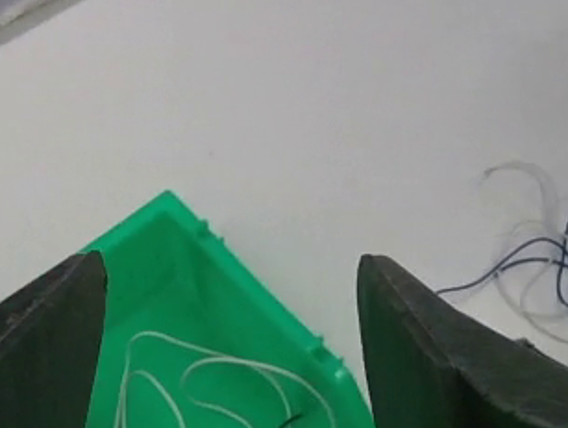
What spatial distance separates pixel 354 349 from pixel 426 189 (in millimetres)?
124

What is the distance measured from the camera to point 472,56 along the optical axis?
55.0 cm

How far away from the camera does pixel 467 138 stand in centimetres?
50.8

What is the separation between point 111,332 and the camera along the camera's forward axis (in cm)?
41.8

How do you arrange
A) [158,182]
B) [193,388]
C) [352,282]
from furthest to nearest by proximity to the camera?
[158,182] → [352,282] → [193,388]

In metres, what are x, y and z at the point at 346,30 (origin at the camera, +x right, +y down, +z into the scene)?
(0.049, -0.144, 0.565)

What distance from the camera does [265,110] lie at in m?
0.52

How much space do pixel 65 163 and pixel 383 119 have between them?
0.23 metres

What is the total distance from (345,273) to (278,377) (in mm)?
87

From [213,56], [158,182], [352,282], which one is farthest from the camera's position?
[213,56]

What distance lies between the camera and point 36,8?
1.915 ft

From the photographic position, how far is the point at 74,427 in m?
0.12

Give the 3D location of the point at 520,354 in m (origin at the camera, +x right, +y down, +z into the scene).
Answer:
(0.030, 0.018, 0.093)

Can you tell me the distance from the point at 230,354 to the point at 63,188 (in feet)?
0.55

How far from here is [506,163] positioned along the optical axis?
49.6cm

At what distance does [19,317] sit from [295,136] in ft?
1.35

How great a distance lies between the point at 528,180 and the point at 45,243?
32.0 cm

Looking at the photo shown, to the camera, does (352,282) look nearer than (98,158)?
Yes

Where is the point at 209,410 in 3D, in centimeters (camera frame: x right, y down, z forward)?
(-4.1, 10.7, 39.9)

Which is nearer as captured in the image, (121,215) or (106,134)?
(121,215)

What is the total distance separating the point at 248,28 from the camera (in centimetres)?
56.5

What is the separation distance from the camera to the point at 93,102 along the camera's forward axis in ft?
1.72

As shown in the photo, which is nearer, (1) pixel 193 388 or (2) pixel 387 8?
(1) pixel 193 388
